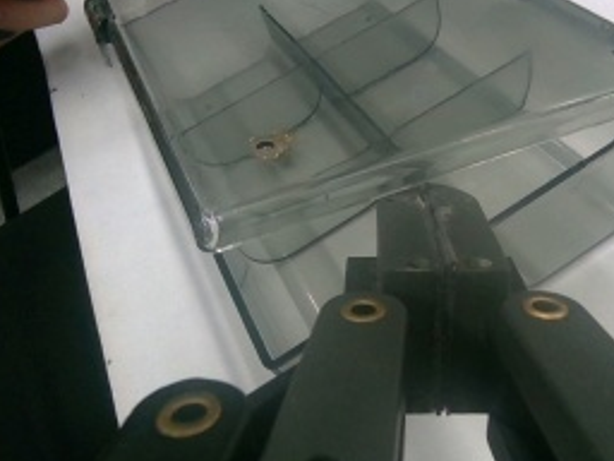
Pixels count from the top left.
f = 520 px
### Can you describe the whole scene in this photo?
Clear plastic trays with dividers sit on a white surface, and a small gold-coloured item can be seen in one of the compartments. A dark gripper with brass-coloured rings at its joints reaches in from the bottom of the photo. Part of a hand shows at the top left corner.

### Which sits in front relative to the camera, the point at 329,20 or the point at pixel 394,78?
The point at pixel 394,78

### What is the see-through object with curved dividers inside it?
It is a clear plastic compartment tray.

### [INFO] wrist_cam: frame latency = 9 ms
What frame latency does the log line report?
The log line reports a frame latency of 9 ms.

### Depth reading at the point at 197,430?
Roughly 58 mm

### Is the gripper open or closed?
The gripper looks closed, with its two jaws pressed together.

